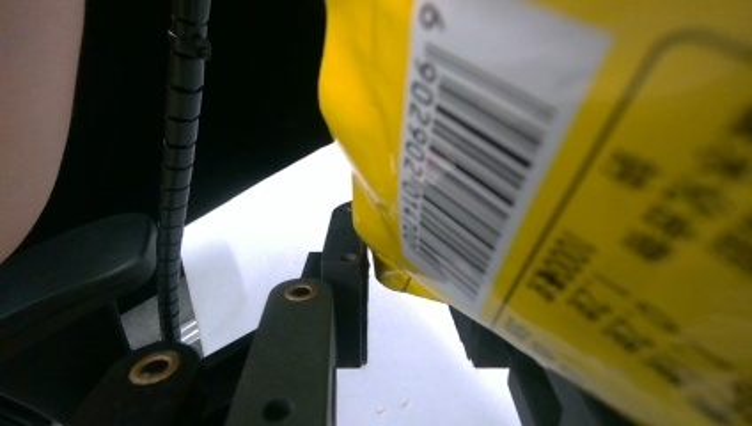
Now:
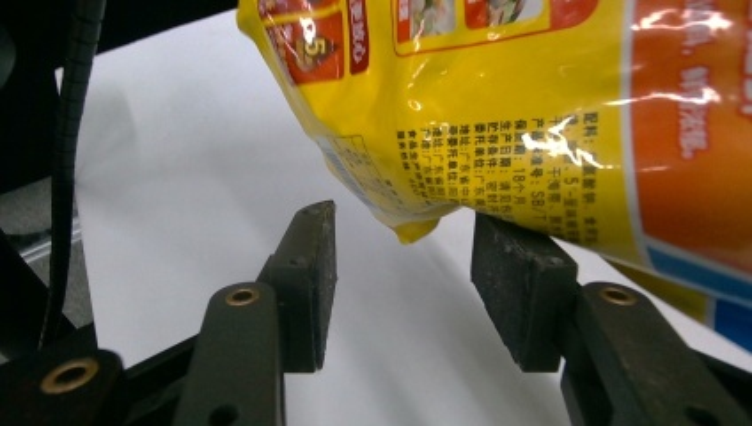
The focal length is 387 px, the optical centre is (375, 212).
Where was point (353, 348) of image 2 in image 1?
out of view
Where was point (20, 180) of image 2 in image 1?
[135, 301]
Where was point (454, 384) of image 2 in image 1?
out of view
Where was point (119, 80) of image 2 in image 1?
[224, 235]
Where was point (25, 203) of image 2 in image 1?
[138, 320]
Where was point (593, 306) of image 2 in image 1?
on the gripper
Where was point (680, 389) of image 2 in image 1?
on the gripper
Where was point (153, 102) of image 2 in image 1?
[252, 252]
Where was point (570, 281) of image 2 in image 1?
on the gripper
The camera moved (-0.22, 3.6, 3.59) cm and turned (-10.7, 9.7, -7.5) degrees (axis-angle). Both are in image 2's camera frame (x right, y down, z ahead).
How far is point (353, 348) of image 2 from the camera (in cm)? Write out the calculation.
Match in image 1: out of view, so can't triangulate
Depth by eye ≈ 15.9 cm
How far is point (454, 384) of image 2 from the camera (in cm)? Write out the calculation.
Match in image 1: out of view, so can't triangulate
Depth by eye ≈ 14.8 cm
